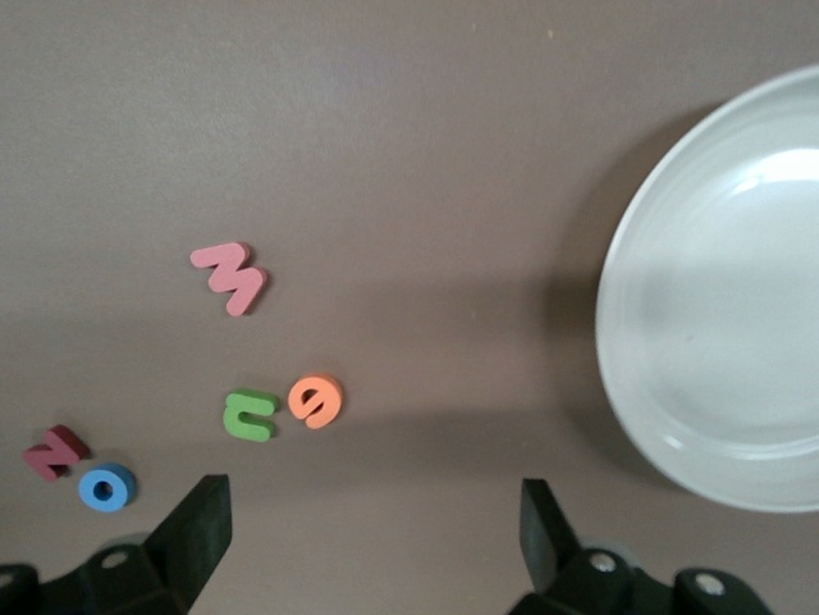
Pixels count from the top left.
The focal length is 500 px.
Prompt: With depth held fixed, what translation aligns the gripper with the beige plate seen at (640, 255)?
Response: right: 11.5cm / up: 7.7cm

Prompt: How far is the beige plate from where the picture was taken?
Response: about 22.4cm

